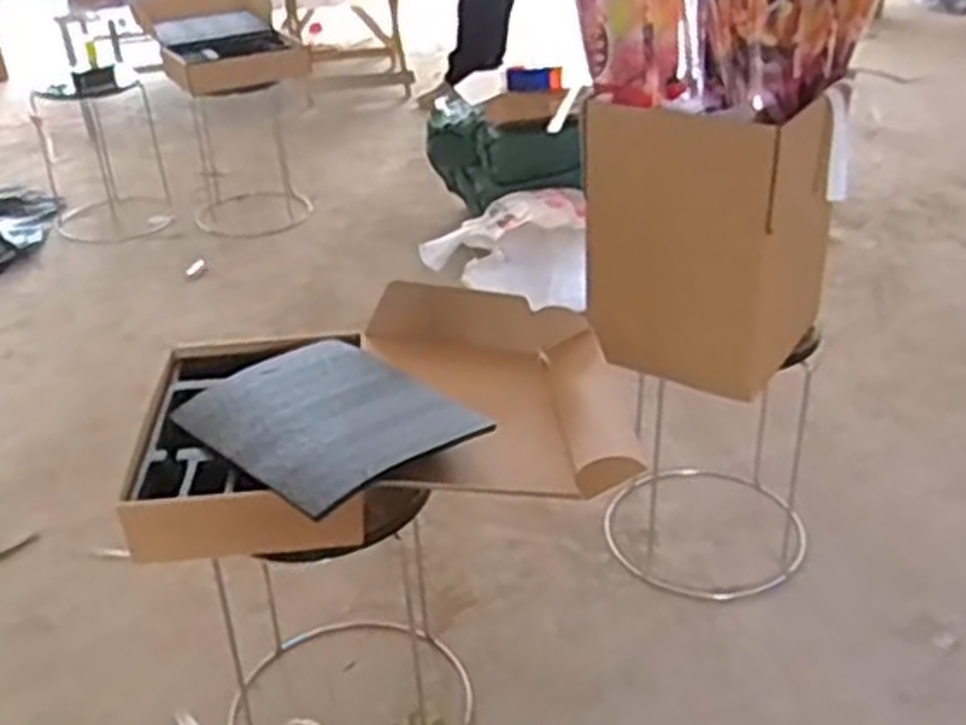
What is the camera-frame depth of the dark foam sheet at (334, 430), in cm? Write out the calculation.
Edge pixels: (173, 415), (493, 430)
Physical span across the view ≈ 38.5 cm
Apparent span = √((493 − 173)² + (430 − 415)²) = 320 px
Focal length ≈ 1000 px
Depth = focal length × physical span / apparent span = 1000 × 38.5 / 320 = 120.3 cm
